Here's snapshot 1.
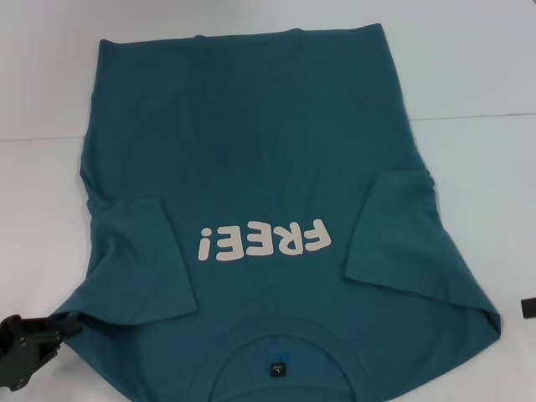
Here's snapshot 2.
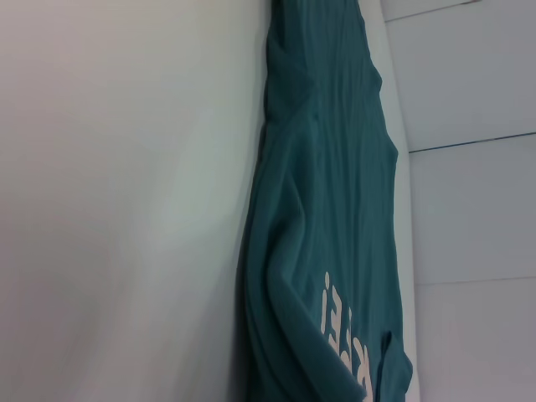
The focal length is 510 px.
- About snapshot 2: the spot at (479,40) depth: 106.5 cm
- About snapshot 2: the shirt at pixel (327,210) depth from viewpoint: 41.3 cm
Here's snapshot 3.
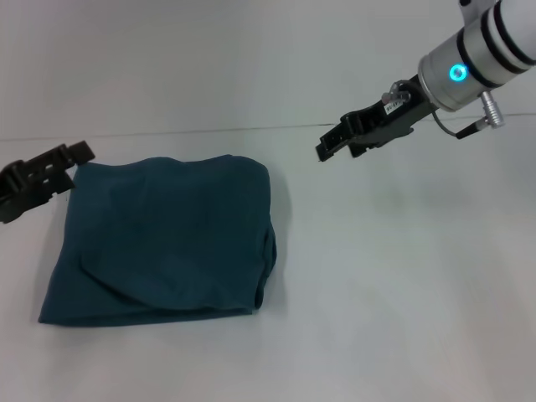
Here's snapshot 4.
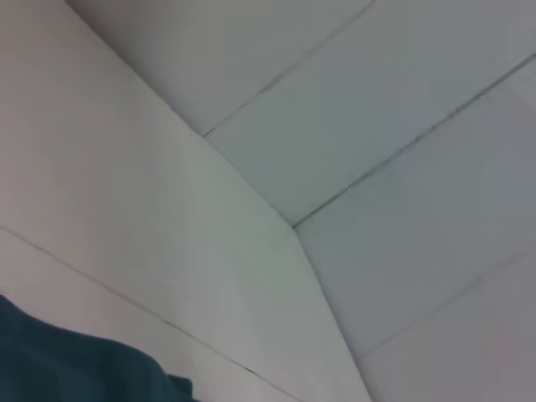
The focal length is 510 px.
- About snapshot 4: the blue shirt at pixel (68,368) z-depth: 33.3 cm
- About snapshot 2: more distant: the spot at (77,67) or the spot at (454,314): the spot at (454,314)
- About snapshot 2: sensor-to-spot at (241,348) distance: 23.4 cm
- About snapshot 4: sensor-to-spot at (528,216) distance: 102.2 cm
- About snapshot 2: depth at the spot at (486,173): 122.4 cm
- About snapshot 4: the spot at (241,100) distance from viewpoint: 102.7 cm
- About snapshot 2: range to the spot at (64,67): 14.3 cm
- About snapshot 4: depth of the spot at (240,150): 110.5 cm
